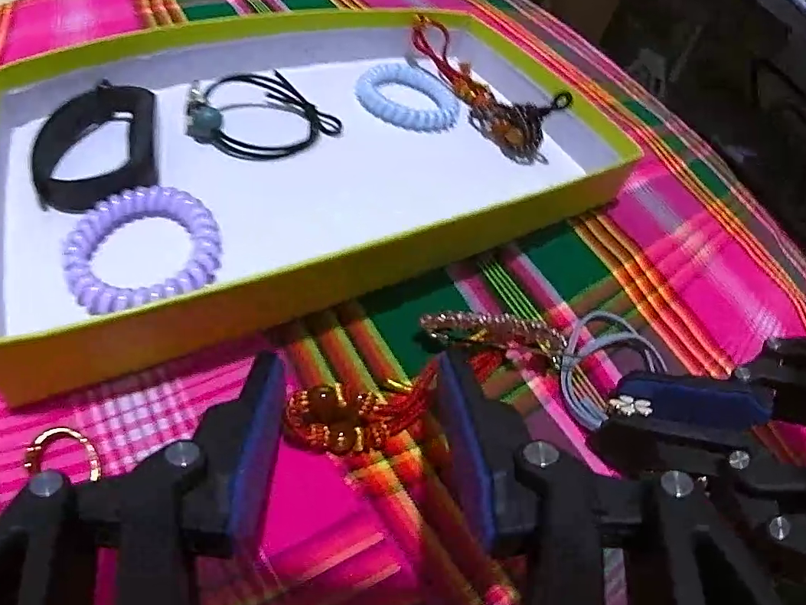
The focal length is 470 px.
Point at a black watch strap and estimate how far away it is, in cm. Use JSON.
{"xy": [95, 108], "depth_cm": 17.5}
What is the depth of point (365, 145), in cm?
20.8
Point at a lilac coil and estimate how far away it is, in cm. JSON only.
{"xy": [158, 201], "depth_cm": 15.4}
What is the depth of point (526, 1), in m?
0.44
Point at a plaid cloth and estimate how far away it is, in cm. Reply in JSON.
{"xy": [367, 599], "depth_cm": 9.3}
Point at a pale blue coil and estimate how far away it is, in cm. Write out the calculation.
Pixel: (396, 73)
Edge pixels: (359, 79), (457, 115)
Apparent size = sqrt((457 - 359)^2 + (115 - 79)^2) = 104 px
Actual size: about 5.3 cm
Distance = focal length * actual size / apparent size = 470 * 5.3 / 104 = 24.0 cm
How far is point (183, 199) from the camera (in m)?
0.15
